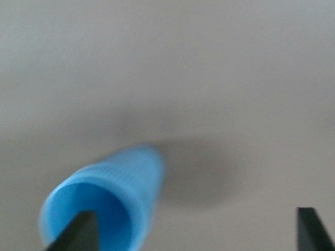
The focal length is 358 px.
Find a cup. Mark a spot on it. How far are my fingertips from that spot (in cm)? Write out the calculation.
Where the fingertips would meet: at (197, 216), depth ≈ 16.4 cm
Cup: at (106, 207), depth ≈ 32.1 cm
Forward = object depth − fingertip depth = 32.1 − 16.4 = 15.7 cm
Right of the fingertips ≈ -9.3 cm
Down from the fingertips ≈ 4.9 cm
Total distance = √(forward² + right² + down²) = √(15.7² + (-9.3)² + 4.9²) = 18.9 cm
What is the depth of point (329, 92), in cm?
38.2
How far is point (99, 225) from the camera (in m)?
0.31
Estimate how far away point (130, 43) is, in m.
0.39
